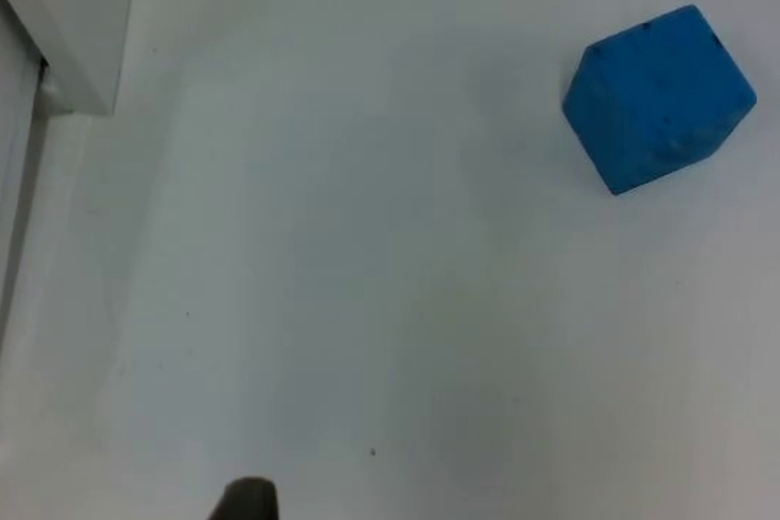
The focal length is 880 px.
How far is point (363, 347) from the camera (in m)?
0.375
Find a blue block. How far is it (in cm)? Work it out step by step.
Location: (659, 93)
Edges: (620, 34), (693, 162)
Size in pixels = sqrt((693 - 620)**2 + (162 - 34)**2) = 147 px
Actual size ~ 6.4 cm
Distance = focal length * actual size / size in pixels = 880 * 6.4 / 147 = 38.3 cm
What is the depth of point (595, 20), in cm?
42.0
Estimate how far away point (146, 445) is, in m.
0.368
